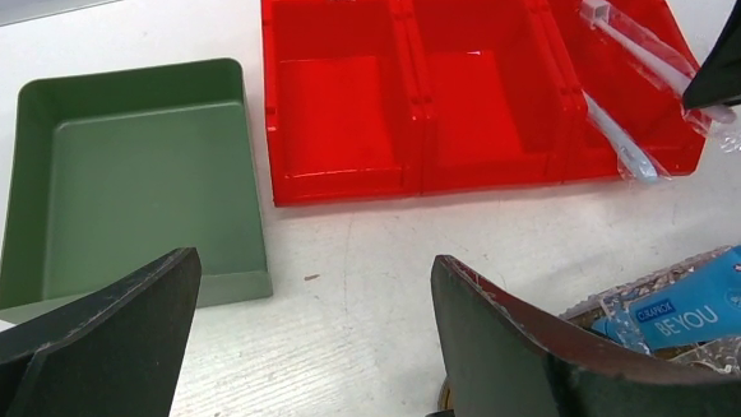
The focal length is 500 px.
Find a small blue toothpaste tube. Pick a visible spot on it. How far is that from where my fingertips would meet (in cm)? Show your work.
Where the fingertips would meet: at (313, 263), depth ≈ 14.9 cm
Small blue toothpaste tube: at (694, 311), depth ≈ 26.5 cm
Ahead = object depth − fingertip depth = 26.5 − 14.9 = 11.6 cm
Right of the fingertips ≈ 20.0 cm
Down from the fingertips ≈ 4.0 cm
Distance = √(ahead² + right² + down²) = √(11.6² + 20.0² + 4.0²) = 23.5 cm
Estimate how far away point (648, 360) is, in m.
0.073
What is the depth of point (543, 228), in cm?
43.1
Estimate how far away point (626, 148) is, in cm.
39.9
